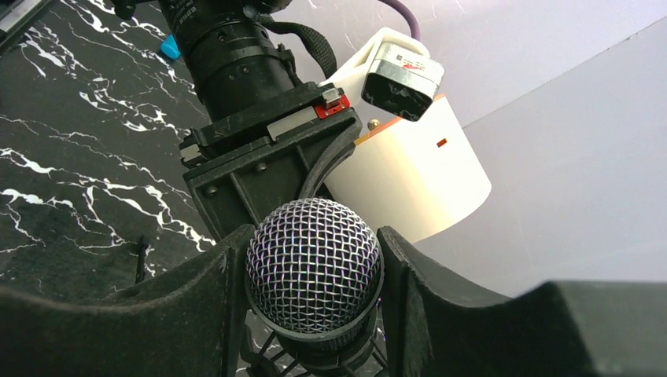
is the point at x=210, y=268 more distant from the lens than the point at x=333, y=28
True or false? False
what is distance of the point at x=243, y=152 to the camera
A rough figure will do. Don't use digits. Eighteen centimetres
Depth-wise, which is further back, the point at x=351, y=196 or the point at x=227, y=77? The point at x=351, y=196
